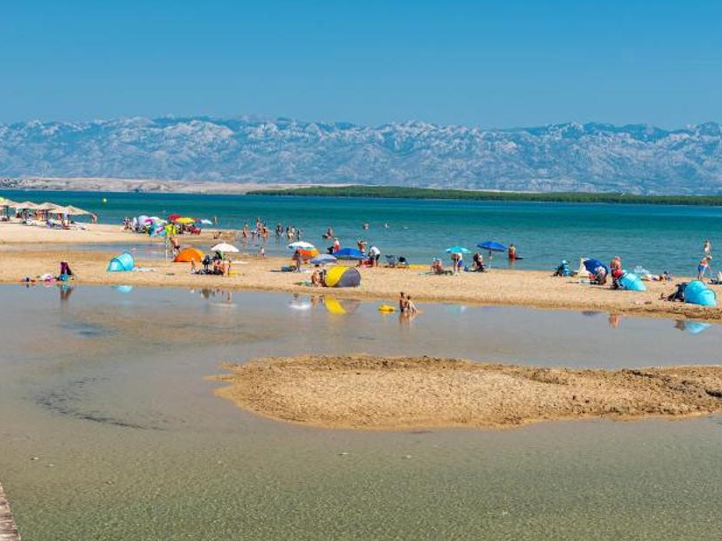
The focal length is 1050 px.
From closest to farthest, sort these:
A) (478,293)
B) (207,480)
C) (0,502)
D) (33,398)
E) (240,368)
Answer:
1. (0,502)
2. (207,480)
3. (33,398)
4. (240,368)
5. (478,293)

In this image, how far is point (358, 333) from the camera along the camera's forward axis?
36.9m

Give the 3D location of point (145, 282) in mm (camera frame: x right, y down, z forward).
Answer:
(-10916, 638, 52590)

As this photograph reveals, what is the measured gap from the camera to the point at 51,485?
17.4 meters

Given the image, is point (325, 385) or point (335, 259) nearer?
point (325, 385)

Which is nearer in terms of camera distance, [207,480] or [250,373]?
[207,480]

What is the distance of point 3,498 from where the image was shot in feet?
46.5

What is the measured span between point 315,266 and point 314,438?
3706 centimetres

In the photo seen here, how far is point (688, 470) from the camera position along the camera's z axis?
2018 centimetres

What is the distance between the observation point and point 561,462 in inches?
804

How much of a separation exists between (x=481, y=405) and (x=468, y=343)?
10569 millimetres

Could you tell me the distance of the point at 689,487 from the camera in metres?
19.0

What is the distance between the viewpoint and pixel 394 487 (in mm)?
18283

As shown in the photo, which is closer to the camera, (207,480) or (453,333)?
(207,480)

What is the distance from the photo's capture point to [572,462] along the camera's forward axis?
67.1 ft

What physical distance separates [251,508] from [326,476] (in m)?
2.37

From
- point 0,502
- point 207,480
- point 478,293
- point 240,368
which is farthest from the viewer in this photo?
point 478,293

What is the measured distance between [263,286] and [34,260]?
59.0ft

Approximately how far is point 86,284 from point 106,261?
13438mm

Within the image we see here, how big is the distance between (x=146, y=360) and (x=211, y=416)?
298 inches

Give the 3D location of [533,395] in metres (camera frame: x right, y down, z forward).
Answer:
(4.21, 3.08, 26.10)

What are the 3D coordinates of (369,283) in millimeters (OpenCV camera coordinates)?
(405, 693, 54525)

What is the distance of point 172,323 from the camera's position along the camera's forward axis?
3792 centimetres
